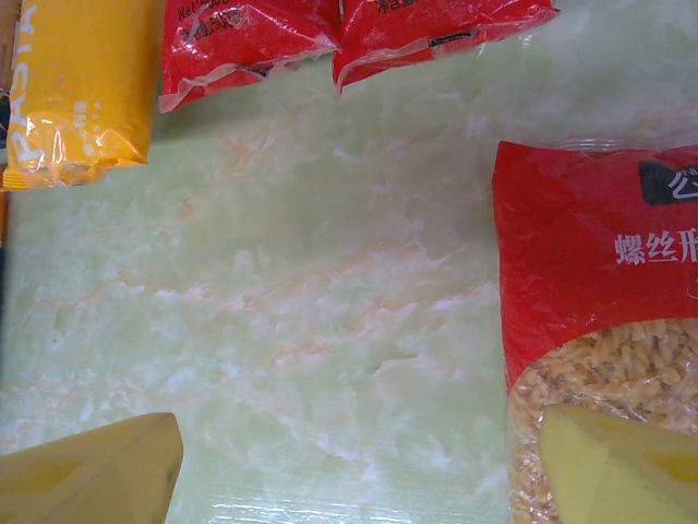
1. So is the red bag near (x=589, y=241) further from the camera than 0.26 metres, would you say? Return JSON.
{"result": false}
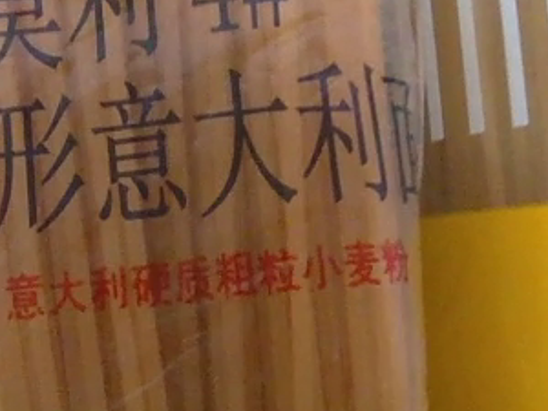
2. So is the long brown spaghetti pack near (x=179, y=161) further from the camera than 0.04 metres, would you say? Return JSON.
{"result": true}
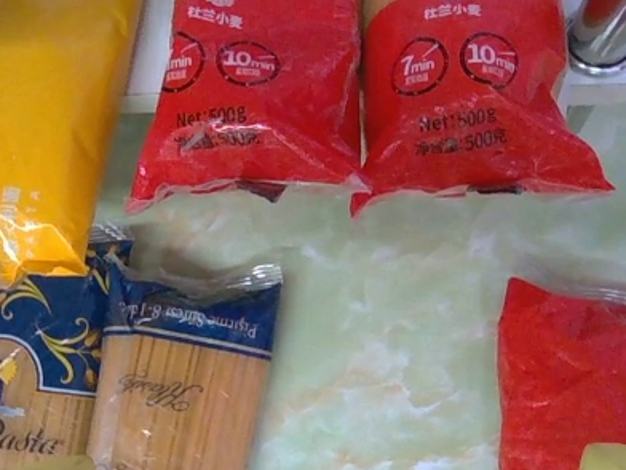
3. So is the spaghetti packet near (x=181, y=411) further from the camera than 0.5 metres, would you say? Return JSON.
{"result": false}
